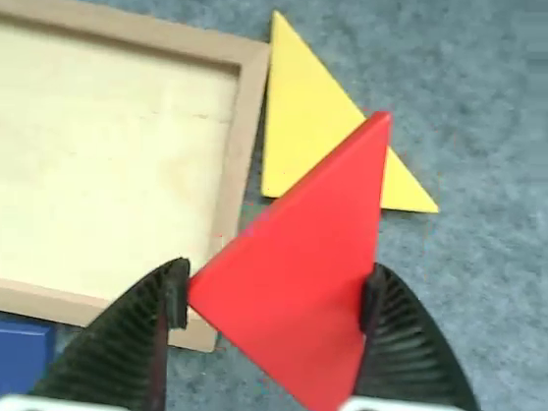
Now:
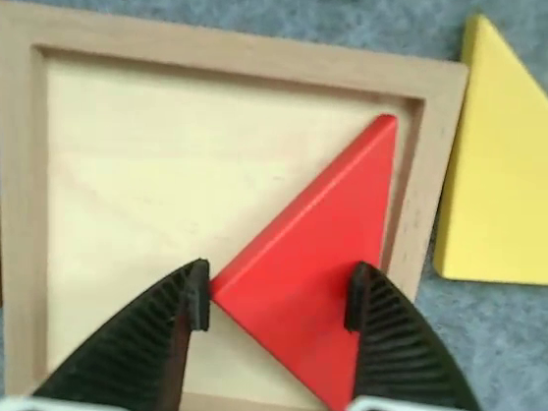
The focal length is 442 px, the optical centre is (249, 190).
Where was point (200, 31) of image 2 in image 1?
[87, 5]
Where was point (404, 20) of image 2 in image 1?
[231, 14]
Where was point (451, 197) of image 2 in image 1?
[263, 137]
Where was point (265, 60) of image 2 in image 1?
[131, 28]
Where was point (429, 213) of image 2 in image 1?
[247, 147]
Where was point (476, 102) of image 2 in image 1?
[276, 69]
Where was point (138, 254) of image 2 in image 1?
[30, 174]
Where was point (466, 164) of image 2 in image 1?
[271, 113]
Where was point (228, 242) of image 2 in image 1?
[102, 168]
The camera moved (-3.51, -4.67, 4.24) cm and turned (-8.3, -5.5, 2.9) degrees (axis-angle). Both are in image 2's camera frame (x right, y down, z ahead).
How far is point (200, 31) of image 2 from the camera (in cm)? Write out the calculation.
Same point in image 1: (87, 5)
Lens distortion: small
Corrected for the turn = (87, 5) rotated by (8.3, 5.5, -2.9) degrees = (113, -60)
Disparity in y = -60 − 31 = -91 px
Pixels from centre = -60 − 190 = -250 px
Depth = (focal length × move down − pixels from centre × move ahead) ÷ disparity = (442 × (-4.67) − (-250) × 4.24) ÷ (-91) = (-2064.14 − (-1060)) ÷ (-91) = -1004.14 ÷ (-91) = 11.0 cm
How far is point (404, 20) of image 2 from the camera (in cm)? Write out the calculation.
Same point in image 1: (231, 14)
Lens distortion: small
Corrected for the turn = (231, 14) rotated by (8.3, 5.5, -2.9) degrees = (263, -65)
Disparity in x = 263 − 404 = -141 px
Pixels from centre = 263 − 249 = 14 px
Depth = (focal length × move right − pixels from centre × move ahead) ÷ disparity = (442 × (-3.51) − 14 × 4.24) ÷ (-141) = (-1551.42 − 59.36) ÷ (-141) = -1610.78 ÷ (-141) = 11.4 cm
